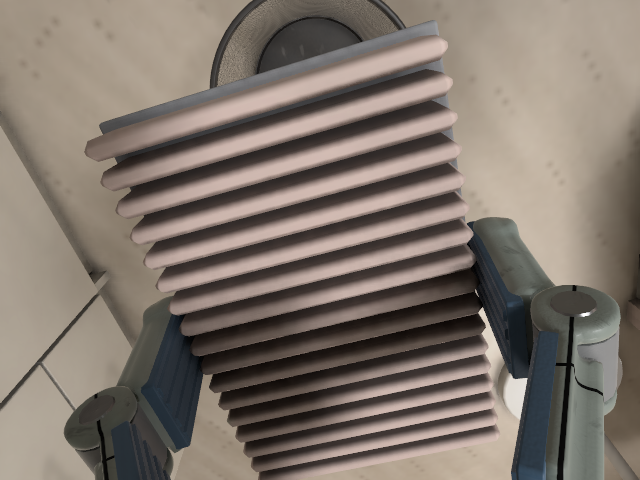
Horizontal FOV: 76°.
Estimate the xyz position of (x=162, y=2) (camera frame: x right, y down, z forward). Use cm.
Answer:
(-26.8, -40.4, 70.0)

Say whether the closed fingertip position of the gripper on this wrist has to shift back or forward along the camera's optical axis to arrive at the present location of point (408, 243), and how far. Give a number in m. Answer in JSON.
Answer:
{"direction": "back", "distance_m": 0.021}

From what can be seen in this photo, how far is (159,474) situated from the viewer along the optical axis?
87mm

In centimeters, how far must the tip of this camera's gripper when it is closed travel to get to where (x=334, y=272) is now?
2.2

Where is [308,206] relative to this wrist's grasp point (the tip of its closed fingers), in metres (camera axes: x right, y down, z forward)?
(-0.006, -0.027, -0.022)

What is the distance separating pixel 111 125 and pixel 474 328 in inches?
4.43

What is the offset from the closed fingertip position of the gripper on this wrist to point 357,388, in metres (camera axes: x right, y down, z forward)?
(0.009, 0.027, 0.001)

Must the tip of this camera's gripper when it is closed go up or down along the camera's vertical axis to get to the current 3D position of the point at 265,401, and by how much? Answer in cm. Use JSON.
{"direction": "down", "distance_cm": 3.1}

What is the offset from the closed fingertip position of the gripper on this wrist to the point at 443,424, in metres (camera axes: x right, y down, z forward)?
(0.037, 0.041, 0.007)

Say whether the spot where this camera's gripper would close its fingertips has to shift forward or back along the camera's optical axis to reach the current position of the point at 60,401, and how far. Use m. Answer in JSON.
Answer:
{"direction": "forward", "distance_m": 0.556}

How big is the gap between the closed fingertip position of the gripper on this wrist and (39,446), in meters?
0.718

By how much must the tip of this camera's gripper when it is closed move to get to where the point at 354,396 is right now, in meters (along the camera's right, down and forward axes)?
(0.008, 0.029, 0.000)

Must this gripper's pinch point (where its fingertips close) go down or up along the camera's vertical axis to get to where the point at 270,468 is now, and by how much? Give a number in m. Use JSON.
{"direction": "down", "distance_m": 0.058}

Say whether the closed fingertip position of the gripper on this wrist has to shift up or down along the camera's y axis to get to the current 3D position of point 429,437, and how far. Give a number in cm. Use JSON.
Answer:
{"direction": "down", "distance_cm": 4.5}

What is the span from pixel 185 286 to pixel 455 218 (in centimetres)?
7.2

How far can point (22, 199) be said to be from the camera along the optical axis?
70.7cm

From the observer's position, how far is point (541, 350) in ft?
0.241

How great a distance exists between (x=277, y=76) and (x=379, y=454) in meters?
0.122

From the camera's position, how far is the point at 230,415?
0.429 feet

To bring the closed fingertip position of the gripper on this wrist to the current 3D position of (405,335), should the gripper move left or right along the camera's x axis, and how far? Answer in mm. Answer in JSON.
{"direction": "right", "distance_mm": 22}
